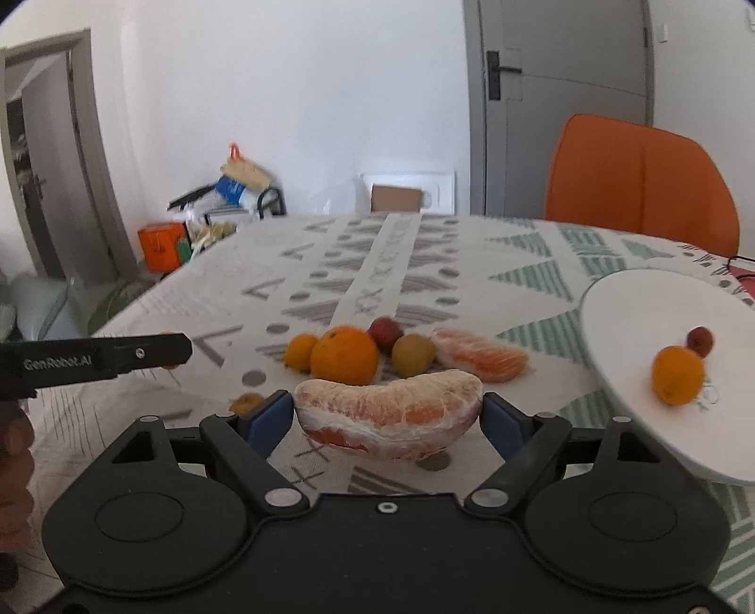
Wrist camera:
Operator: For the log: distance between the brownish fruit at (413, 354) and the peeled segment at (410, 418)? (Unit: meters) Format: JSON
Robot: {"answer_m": 0.096}
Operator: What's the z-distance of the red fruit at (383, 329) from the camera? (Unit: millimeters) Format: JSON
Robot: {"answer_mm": 227}
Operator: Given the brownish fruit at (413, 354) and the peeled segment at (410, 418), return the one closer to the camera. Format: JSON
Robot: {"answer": "peeled segment"}
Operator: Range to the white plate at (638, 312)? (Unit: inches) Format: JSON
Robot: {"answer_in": 8.5}
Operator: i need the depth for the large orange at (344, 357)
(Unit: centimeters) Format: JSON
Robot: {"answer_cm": 19.5}
